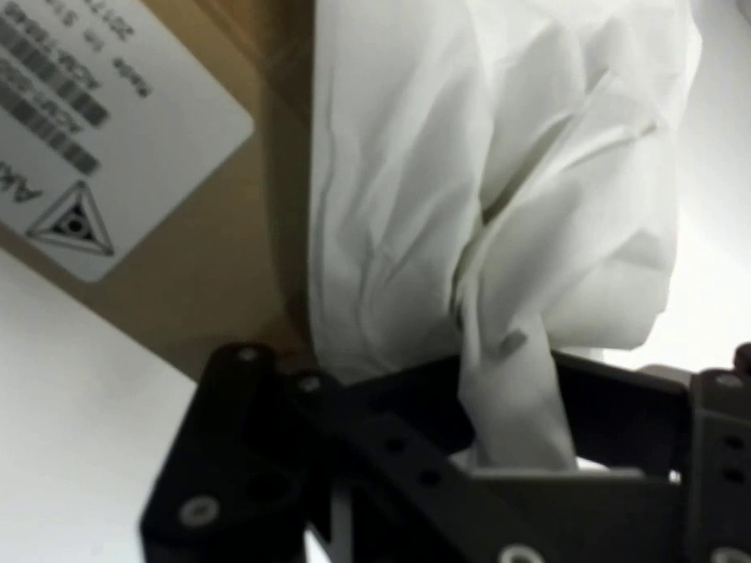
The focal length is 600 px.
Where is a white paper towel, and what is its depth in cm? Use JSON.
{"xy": [502, 84], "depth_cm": 12.8}
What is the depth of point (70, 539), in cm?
21.9
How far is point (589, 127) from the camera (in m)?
0.128
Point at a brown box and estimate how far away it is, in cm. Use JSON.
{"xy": [206, 287], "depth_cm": 13.3}
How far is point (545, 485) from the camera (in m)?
0.091
